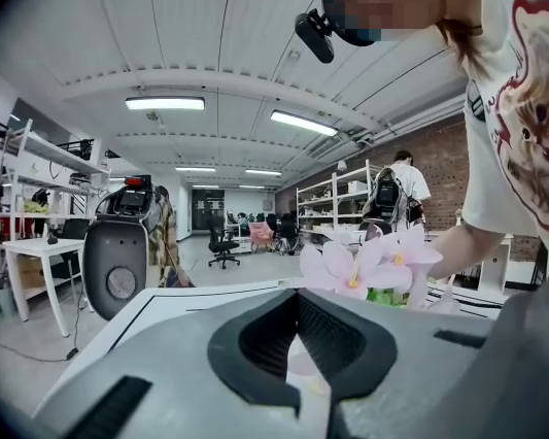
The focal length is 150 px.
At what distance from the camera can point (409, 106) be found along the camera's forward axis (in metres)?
1.739

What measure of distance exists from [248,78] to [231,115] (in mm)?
1088

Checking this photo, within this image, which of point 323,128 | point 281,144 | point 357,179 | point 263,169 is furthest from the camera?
point 263,169

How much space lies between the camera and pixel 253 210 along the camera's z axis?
242.80 inches

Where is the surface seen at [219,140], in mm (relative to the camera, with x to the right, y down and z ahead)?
(-1397, -1944, 3562)

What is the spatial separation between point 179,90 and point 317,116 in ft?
8.126

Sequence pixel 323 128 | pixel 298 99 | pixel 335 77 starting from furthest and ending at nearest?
pixel 323 128
pixel 298 99
pixel 335 77

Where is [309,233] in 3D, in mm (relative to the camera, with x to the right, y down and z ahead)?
(1124, 456, 4917)

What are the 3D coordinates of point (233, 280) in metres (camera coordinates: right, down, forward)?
(-0.673, 0.987, 2.423)

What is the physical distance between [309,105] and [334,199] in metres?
2.093

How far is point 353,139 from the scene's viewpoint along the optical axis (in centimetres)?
288.0

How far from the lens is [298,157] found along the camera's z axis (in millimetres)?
4440

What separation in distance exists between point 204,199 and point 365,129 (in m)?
5.563

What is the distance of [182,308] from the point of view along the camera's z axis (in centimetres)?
31.9

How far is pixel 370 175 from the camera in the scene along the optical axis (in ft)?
8.545

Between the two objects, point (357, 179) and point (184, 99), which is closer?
point (184, 99)

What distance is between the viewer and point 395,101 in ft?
5.725

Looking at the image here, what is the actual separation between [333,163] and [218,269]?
13.159ft

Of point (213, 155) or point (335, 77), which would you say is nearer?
point (335, 77)

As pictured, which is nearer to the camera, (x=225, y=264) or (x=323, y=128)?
(x=323, y=128)

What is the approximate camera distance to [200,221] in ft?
18.801

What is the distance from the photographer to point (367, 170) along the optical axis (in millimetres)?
2452

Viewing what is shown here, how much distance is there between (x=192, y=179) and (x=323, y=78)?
17.400ft
